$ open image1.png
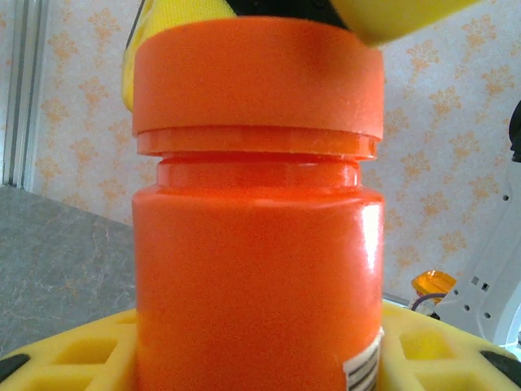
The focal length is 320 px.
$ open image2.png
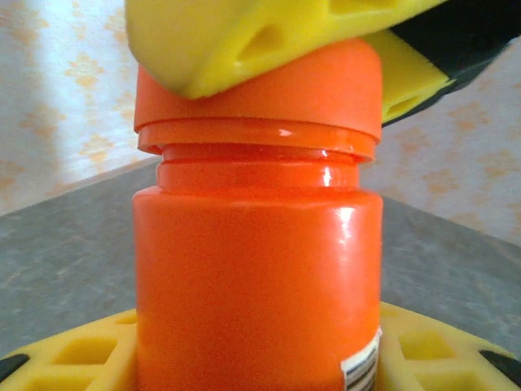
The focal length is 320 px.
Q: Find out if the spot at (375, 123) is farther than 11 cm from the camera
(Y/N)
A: N
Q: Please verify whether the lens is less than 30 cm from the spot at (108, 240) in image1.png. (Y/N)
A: N
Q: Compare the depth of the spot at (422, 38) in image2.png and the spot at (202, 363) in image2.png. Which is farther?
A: spot at (422, 38) in image2.png
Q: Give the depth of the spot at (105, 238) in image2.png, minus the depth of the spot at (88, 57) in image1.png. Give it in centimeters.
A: -20.5
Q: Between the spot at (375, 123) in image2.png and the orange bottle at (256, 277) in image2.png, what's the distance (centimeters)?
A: 3.6
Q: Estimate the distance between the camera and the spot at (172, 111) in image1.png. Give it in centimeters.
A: 5.0
